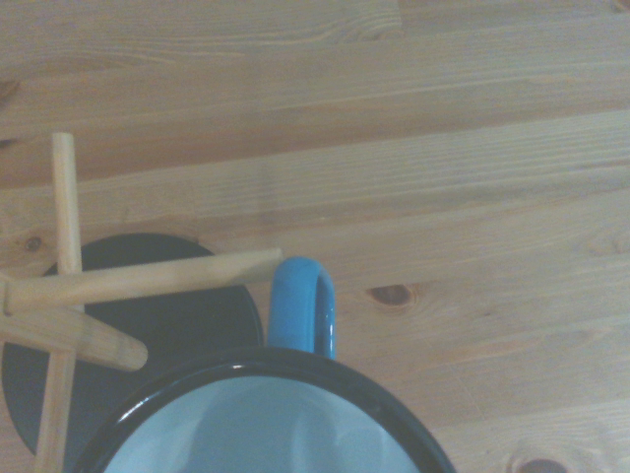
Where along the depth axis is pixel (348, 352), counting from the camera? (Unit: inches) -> Depth: 15.0 in.
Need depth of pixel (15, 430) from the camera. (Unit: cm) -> I'd estimate 36.2 cm.
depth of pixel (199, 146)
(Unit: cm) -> The depth is 41.8 cm.
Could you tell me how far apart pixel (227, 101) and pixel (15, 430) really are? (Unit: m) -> They're about 0.254 m apart.
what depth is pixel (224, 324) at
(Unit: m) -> It's 0.369 m away.
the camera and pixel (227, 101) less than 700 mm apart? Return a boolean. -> true
